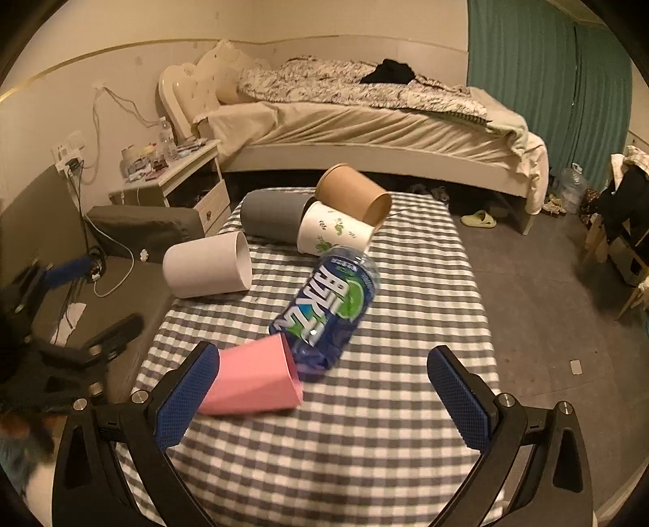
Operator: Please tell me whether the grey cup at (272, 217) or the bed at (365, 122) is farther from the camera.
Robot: The bed.
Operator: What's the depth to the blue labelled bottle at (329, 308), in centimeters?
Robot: It's roughly 20.0 centimeters from the lens.
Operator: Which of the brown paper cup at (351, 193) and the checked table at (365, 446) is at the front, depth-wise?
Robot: The checked table is closer.
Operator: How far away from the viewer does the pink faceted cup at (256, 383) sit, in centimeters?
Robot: Somewhere near 16.5 centimeters.
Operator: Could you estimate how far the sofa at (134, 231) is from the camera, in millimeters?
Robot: The camera is 615 millimeters from the sofa at (134, 231).
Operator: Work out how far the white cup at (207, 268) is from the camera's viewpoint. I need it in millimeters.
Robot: Its depth is about 252 millimeters.
